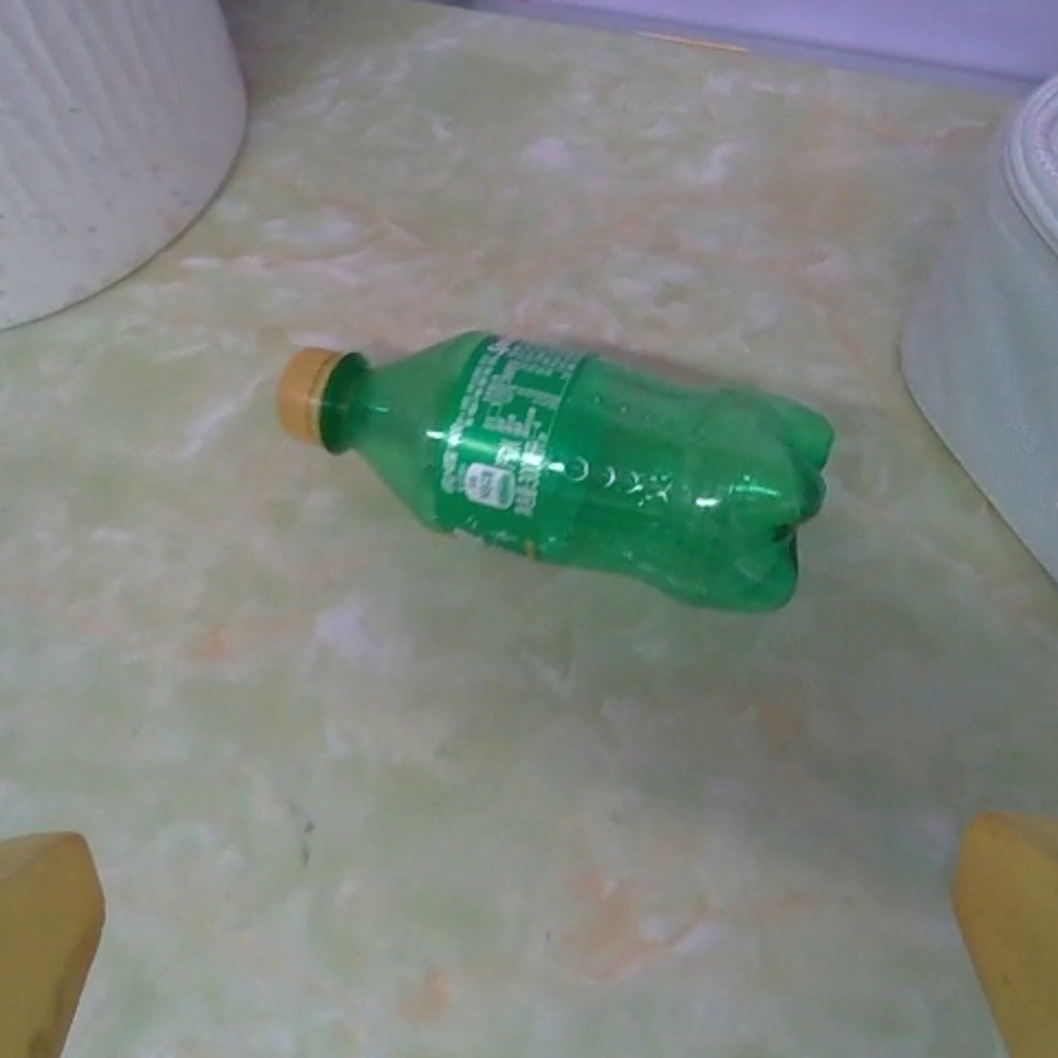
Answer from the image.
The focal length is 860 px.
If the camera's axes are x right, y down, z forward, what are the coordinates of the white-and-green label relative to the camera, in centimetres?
(0.2, -3.9, 22.8)
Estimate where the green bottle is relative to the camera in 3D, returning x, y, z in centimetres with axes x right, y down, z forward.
(1.6, -1.9, 21.9)
